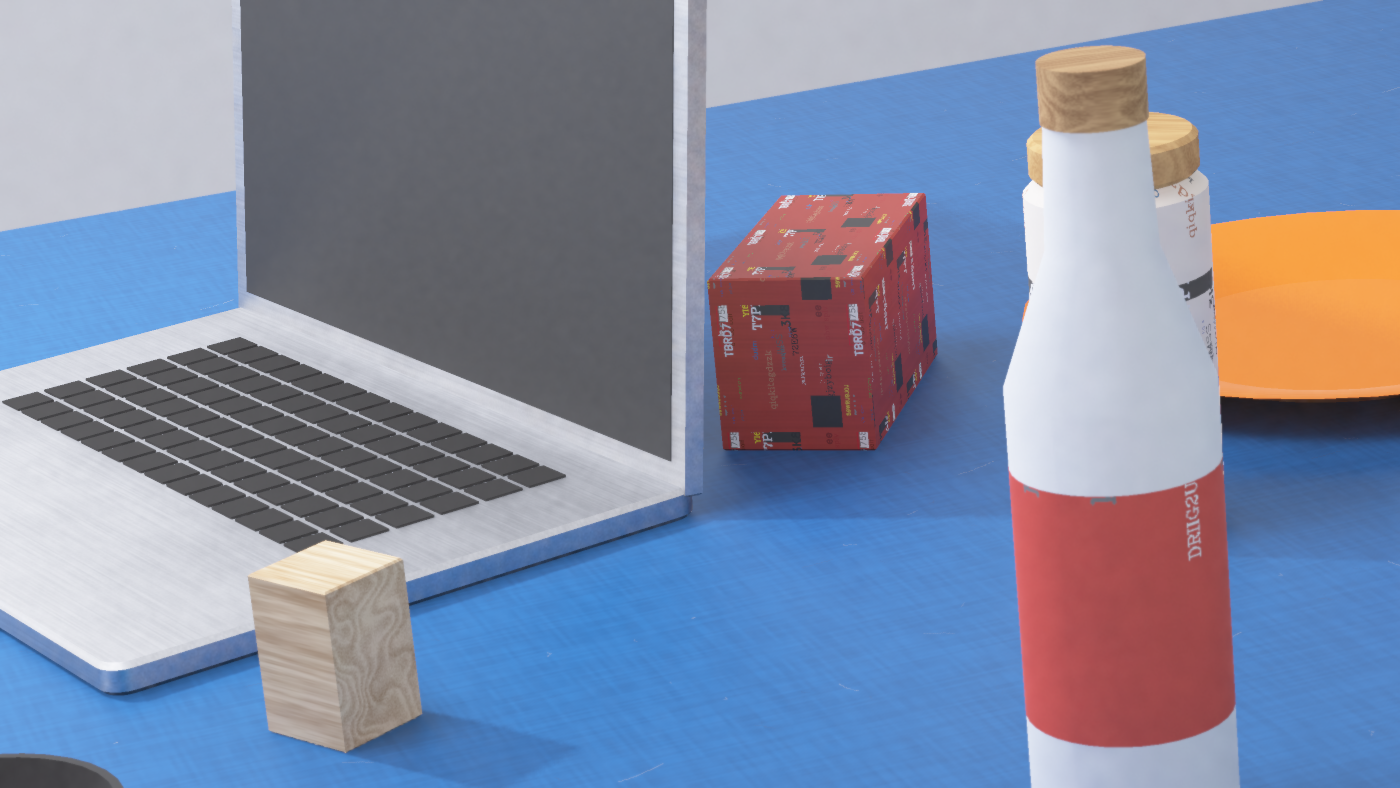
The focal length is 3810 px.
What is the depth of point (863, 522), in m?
1.379
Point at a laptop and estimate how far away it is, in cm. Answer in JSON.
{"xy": [387, 332], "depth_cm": 156.7}
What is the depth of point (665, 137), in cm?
137.4
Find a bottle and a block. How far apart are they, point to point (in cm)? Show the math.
Bottle: pixel (1116, 465), depth ≈ 104.3 cm
Block: pixel (335, 645), depth ≈ 120.9 cm
Difference across the image ≈ 23.7 cm
Depth difference = 120.9 - 104.3 = 16.6 cm
Distance = √(difference across the image² + depth difference²) = √(23.7² + 16.6²) = 28.9 cm
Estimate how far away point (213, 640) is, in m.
1.297
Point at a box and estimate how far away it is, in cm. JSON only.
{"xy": [823, 322], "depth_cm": 144.1}
